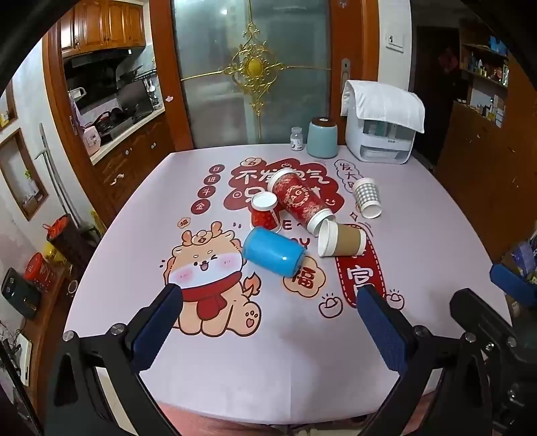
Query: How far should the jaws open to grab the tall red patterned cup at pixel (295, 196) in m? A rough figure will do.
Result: Looks like 0.07 metres.
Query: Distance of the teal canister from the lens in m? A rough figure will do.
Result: Close to 0.67 metres.
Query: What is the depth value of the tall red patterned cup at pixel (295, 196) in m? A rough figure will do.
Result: The camera is 0.44 metres from the tall red patterned cup at pixel (295, 196).
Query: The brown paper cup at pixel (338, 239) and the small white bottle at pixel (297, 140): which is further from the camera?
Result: The small white bottle is further.
